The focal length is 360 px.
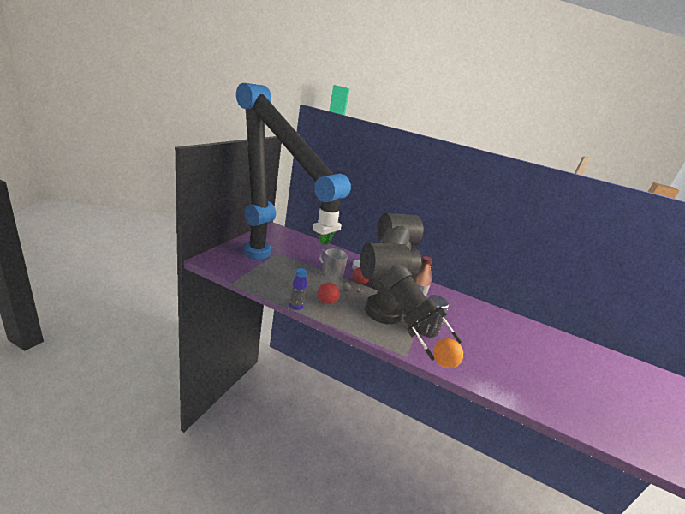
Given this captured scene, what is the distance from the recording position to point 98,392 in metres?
1.733

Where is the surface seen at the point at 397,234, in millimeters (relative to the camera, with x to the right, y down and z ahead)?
(155, -64, 1013)

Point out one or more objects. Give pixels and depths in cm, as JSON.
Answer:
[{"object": "bottle", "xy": [298, 289], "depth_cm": 108.8}, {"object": "jar", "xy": [434, 320], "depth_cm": 109.0}, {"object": "mug", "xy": [332, 265], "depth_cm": 129.9}]

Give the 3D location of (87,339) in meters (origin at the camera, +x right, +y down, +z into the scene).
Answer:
(-1.416, 0.459, 2.007)

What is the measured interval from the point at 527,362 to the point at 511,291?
1.478 ft

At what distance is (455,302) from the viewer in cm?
134.6

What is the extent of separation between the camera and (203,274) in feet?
4.033

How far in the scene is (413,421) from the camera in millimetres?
1932

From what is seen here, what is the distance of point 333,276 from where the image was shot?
1.319m

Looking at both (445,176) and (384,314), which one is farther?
(445,176)

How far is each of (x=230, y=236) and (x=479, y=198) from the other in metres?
0.997

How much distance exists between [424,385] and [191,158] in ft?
4.897

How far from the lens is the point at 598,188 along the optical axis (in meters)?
1.250

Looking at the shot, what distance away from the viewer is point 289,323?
2.088m

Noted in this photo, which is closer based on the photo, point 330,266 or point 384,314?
point 384,314

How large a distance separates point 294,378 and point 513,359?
128.1 cm

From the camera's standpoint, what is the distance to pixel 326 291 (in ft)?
3.752
